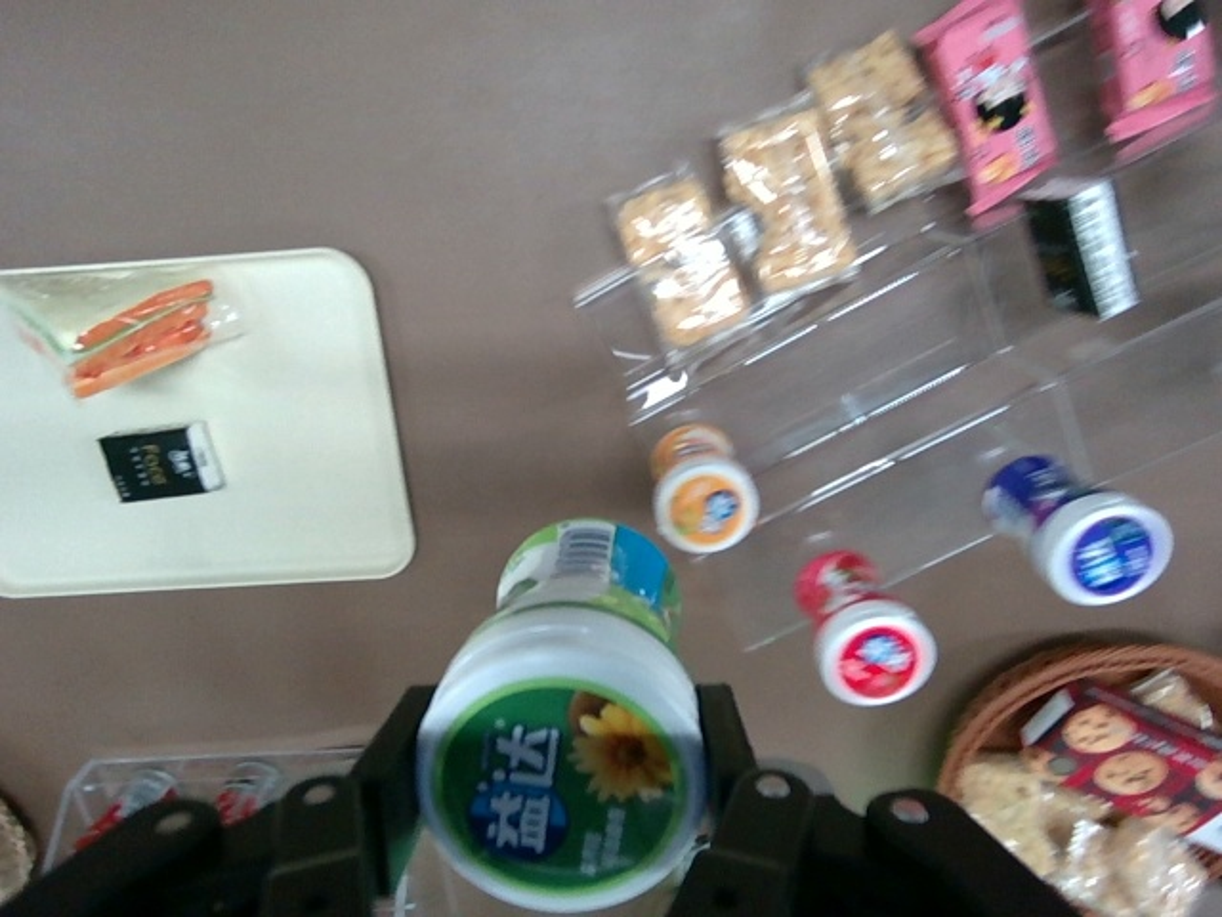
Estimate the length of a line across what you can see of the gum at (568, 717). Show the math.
True size ≈ 5.1 cm
Edge pixels: (418, 740), (696, 698)
Size in pixels = sqrt((696 - 418)^2 + (740 - 698)^2) = 281 px
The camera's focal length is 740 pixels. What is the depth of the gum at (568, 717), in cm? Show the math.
Depth = focal length * true size / size in pixels = 740 * 5.1 / 281 = 13.4 cm
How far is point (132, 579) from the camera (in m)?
0.628
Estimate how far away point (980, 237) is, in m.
0.530
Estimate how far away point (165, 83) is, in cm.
50.7
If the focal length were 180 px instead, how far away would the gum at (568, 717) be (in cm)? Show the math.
Depth = focal length * true size / size in pixels = 180 * 5.1 / 281 = 3.3 cm
